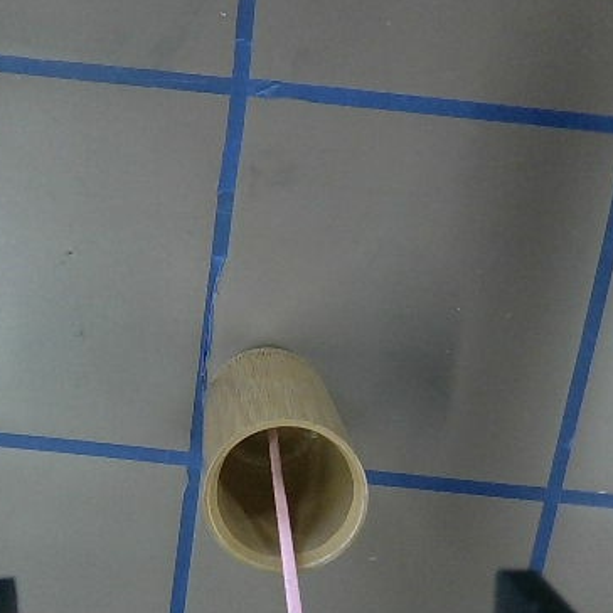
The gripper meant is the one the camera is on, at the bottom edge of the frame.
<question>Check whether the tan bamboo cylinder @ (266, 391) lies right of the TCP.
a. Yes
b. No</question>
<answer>a</answer>
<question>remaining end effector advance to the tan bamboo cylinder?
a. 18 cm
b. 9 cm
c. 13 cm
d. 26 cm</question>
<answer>d</answer>
